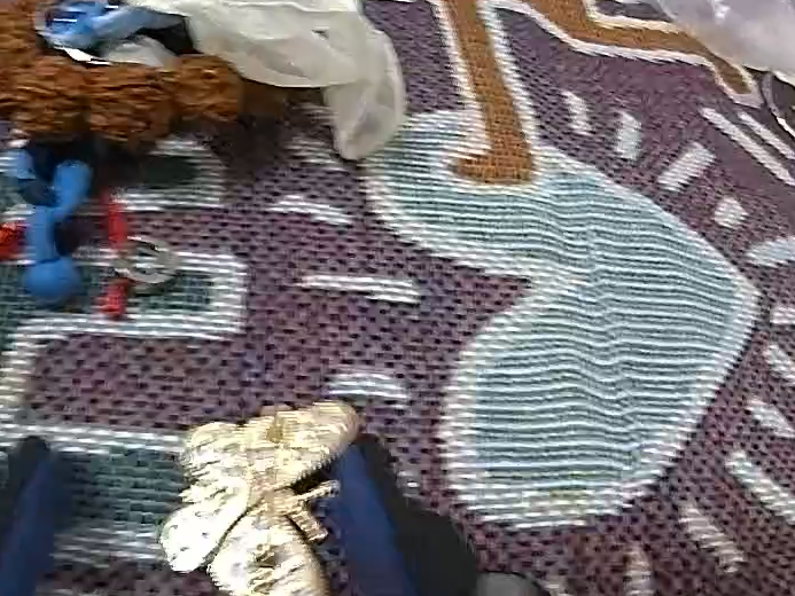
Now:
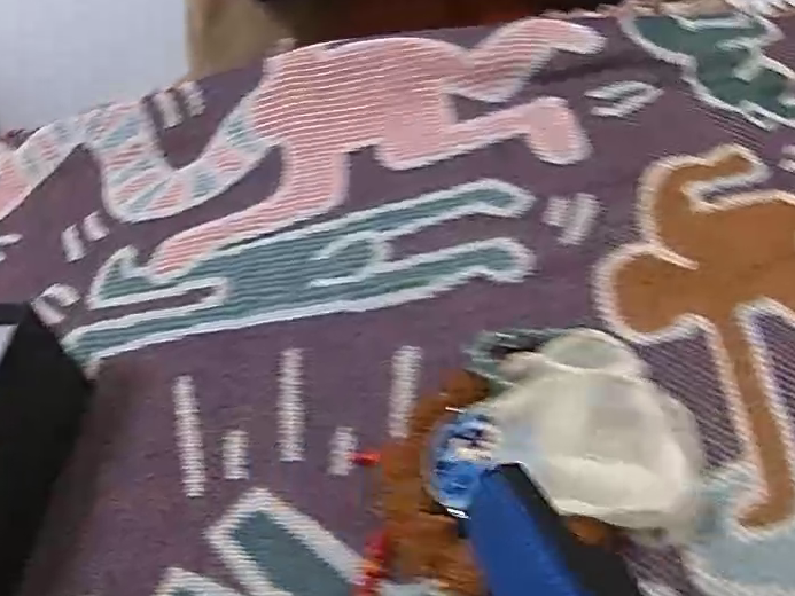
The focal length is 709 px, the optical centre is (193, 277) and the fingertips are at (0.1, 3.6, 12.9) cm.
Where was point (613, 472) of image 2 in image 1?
[257, 12]
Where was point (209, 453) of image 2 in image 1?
out of view
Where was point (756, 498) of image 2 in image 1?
[475, 149]
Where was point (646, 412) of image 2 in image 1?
out of view
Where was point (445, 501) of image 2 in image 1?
[45, 35]
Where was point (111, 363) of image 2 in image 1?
out of view
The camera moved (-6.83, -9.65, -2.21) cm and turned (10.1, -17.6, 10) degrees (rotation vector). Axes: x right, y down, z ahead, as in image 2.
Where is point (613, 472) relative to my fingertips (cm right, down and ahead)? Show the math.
In image 1: (257, 12)
Lens distortion: too large to triangulate
Depth by eye ≈ 17.3 cm
Right of the camera ≈ 12.1 cm
Down from the camera ≈ 5.6 cm
From the fingertips = (right, down, depth) - fingertips = (12.1, 5.6, 17.3) - (0.1, 3.6, 12.9) = (12.0, 2.0, 4.4) cm
Between the fingers? no
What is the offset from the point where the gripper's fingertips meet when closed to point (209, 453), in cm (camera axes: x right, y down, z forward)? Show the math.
In image 1: out of view, so can't triangulate
Depth by eye ≈ 27.8 cm
Right of the camera = (x - centre x) * depth / focal length = (209 - 193) * 27.8 / 709 = 0.6 cm
Down from the camera = (y - centre y) * depth / focal length = (453 - 277) * 27.8 / 709 = 6.9 cm
From the fingertips = (right, down, depth) - fingertips = (0.6, 6.9, 27.8) - (0.1, 3.6, 12.9) = (0.5, 3.3, 14.9) cm
Between the fingers? no
